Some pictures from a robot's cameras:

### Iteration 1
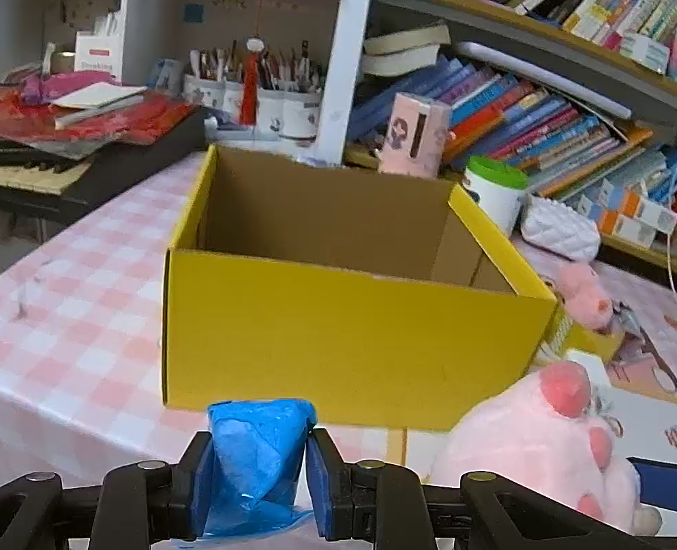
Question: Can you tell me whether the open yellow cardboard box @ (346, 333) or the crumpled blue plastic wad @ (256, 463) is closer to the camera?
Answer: The crumpled blue plastic wad

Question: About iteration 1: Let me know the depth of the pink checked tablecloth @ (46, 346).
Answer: 32.9cm


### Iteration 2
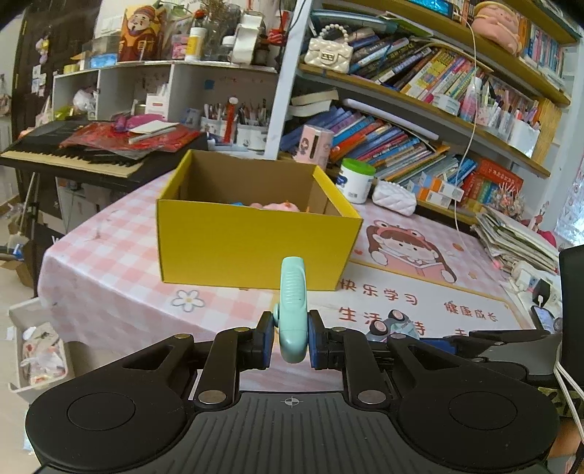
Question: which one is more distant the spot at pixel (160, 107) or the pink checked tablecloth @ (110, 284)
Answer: The spot at pixel (160, 107)

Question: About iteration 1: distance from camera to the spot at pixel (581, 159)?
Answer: 79.3cm

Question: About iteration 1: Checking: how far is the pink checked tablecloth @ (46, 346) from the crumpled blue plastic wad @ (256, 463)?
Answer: 27.8cm

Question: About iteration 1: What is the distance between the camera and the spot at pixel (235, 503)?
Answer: 12.5cm

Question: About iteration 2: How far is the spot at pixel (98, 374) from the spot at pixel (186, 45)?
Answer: 99.7cm

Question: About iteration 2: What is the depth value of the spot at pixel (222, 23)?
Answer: 65.5cm

